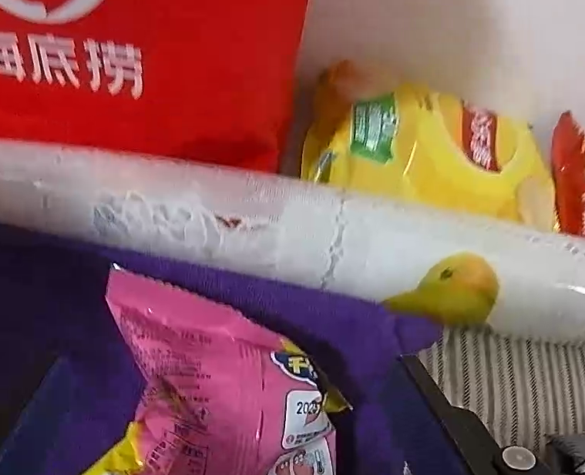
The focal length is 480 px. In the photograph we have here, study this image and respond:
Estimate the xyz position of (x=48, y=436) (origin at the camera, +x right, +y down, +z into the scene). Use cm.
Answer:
(-5.0, 4.2, 8.4)

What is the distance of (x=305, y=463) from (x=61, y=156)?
0.158 metres

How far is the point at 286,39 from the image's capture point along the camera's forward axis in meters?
0.177

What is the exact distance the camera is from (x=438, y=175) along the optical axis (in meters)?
0.253

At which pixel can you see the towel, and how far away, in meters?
[32, 295], 0.196 meters

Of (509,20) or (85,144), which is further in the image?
(509,20)

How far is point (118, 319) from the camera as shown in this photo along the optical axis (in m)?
0.162

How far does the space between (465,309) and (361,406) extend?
0.066 meters

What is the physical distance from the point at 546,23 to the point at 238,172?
0.241 metres

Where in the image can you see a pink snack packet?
[233, 447]

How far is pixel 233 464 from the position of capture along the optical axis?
13.5 centimetres

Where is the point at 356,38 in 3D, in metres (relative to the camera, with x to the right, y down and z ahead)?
(0.045, -0.131, 0.292)

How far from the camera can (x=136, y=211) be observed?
18.4 cm

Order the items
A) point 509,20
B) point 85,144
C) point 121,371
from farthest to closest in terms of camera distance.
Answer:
1. point 509,20
2. point 85,144
3. point 121,371

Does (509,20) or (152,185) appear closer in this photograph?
(152,185)

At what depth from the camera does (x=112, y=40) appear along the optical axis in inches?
6.93

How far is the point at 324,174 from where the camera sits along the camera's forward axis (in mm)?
247

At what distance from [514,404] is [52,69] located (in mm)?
289

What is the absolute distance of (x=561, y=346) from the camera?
0.842 feet
